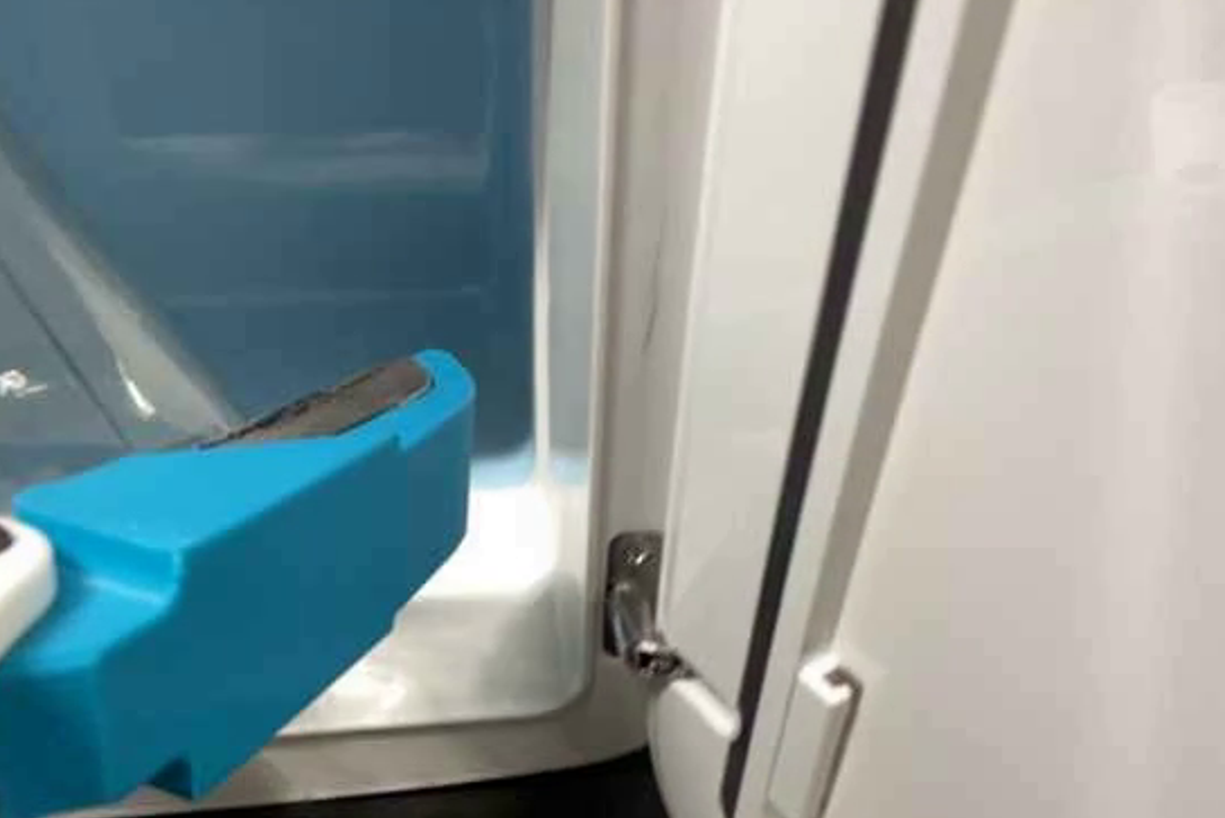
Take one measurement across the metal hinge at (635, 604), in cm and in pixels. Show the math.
Actual size ≈ 2.9 cm
Endpoints: (621, 536), (652, 679)
Apparent size = √((652 - 621)² + (679 - 536)²) = 146 px
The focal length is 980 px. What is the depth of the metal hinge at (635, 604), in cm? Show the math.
Depth = focal length · actual size / apparent size = 980 · 2.9 / 146 = 19.5 cm
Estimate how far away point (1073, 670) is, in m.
0.117
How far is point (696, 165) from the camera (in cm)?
14.3
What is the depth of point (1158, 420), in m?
0.099
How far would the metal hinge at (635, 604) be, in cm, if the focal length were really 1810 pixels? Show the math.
Depth = focal length · actual size / apparent size = 1810 · 2.9 / 146 = 36.0 cm
